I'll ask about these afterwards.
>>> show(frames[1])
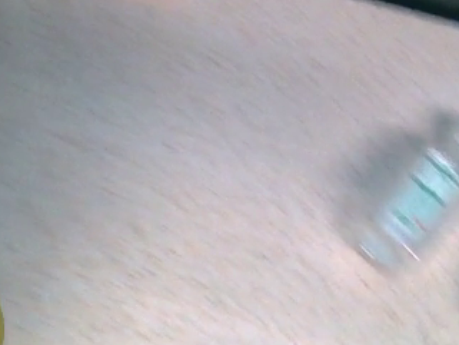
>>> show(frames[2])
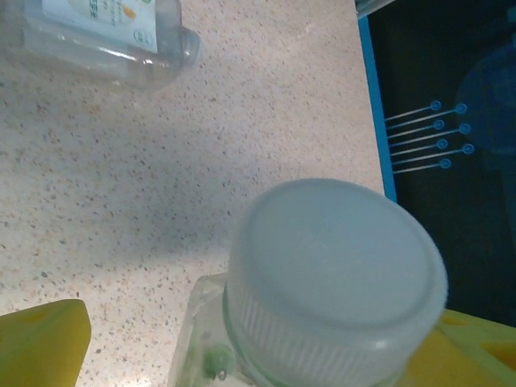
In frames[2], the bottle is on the left.
